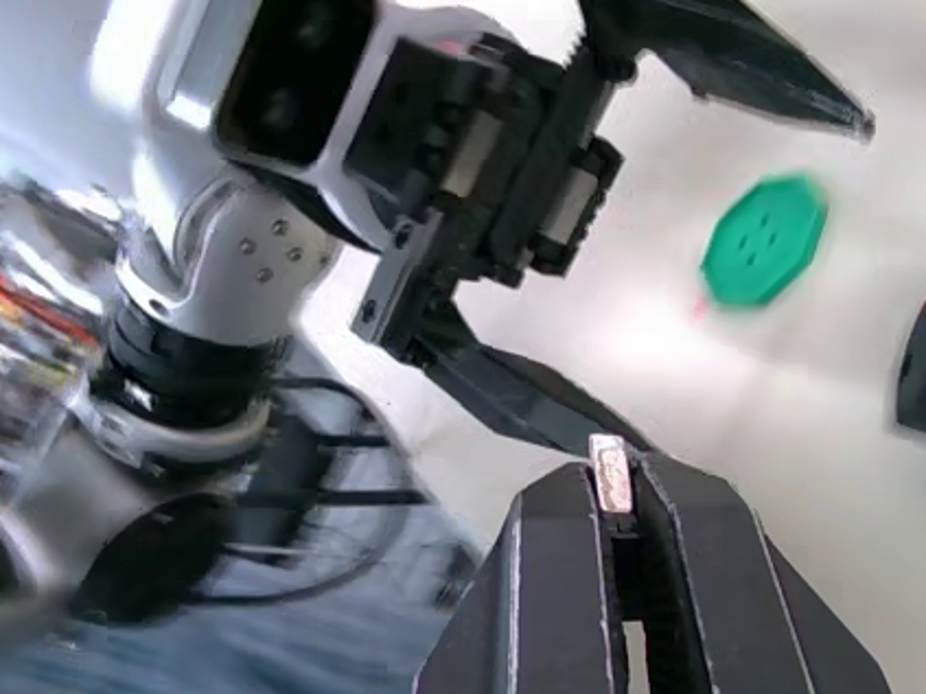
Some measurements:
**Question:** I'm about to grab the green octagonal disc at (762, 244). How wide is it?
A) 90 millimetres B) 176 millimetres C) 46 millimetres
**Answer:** C)

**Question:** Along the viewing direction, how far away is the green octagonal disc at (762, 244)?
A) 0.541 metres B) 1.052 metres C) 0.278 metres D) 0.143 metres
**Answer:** C)

